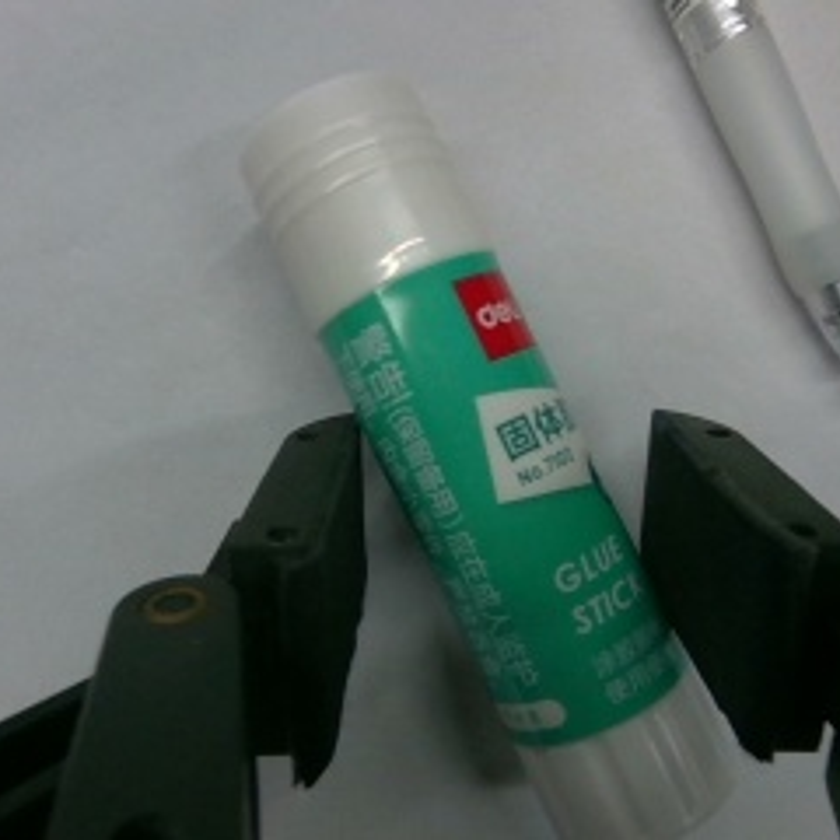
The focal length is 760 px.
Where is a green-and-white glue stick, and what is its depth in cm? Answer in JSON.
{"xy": [474, 432], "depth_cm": 8.5}
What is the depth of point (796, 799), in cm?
10.5
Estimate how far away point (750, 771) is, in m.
0.10
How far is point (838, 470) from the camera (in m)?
0.11
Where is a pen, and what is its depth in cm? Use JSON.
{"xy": [796, 225], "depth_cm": 11.0}
